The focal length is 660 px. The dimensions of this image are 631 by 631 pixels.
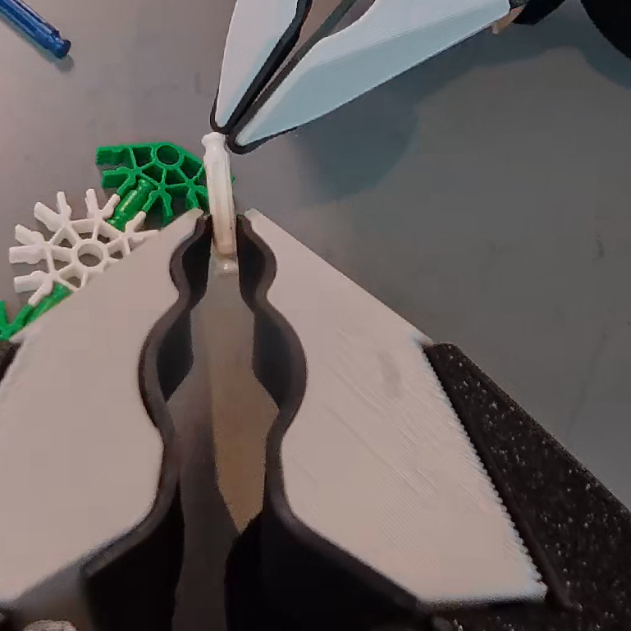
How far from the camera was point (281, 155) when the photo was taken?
19.9 cm

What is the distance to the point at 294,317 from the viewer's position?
10.3cm

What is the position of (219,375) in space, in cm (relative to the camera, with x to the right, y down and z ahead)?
(-2.6, 1.5, 16.8)

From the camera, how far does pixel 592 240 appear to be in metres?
0.236

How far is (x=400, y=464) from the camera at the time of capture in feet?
0.265

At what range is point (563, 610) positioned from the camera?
2.69 inches

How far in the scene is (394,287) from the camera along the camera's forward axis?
7.80 inches

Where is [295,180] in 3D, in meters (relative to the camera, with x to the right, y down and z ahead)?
(-0.007, -0.041, 0.198)

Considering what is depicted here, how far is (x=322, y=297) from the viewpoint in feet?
0.355

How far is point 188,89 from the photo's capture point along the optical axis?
0.195m

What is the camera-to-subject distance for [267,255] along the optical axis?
0.118 m
